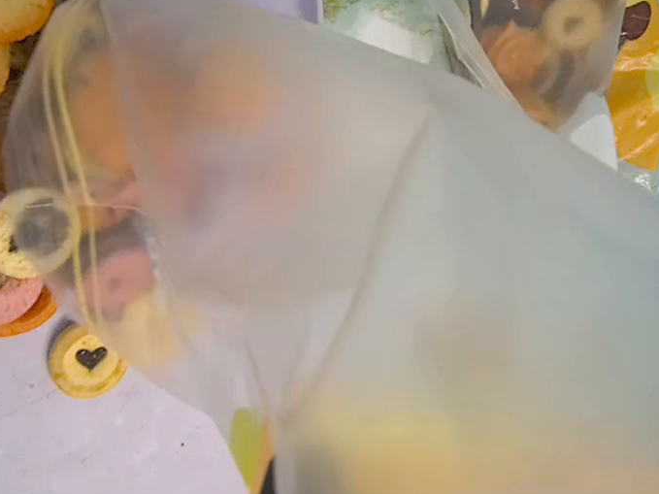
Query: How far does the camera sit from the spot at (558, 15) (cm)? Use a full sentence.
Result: The estimated depth of the spot at (558, 15) from the camera is 31.8 cm.
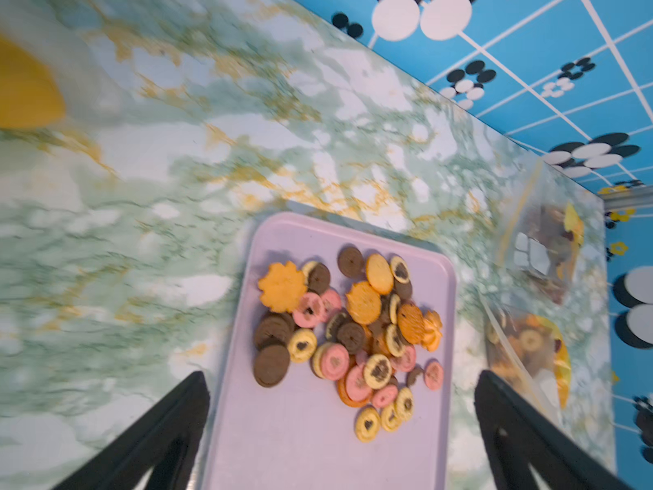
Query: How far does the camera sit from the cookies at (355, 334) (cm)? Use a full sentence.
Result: The estimated depth of the cookies at (355, 334) from the camera is 28.6 cm.
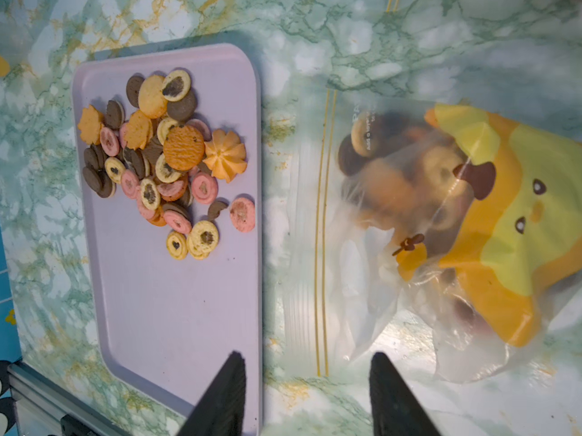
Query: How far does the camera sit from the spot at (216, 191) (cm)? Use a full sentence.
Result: The estimated depth of the spot at (216, 191) from the camera is 29.4 cm.
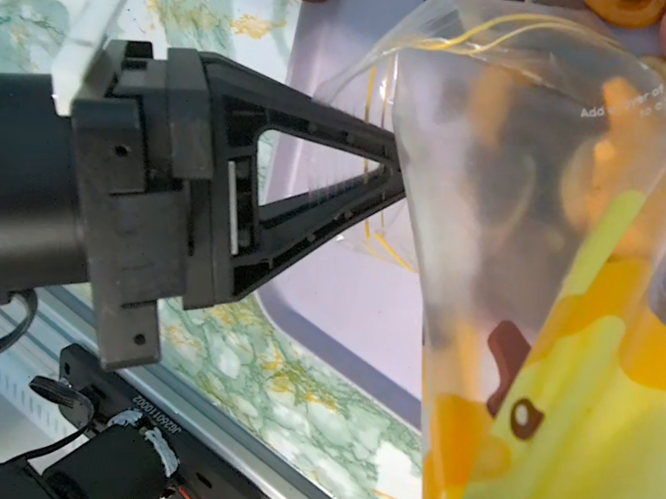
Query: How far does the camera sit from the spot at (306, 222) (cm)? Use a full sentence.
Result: The estimated depth of the spot at (306, 222) from the camera is 20.6 cm.
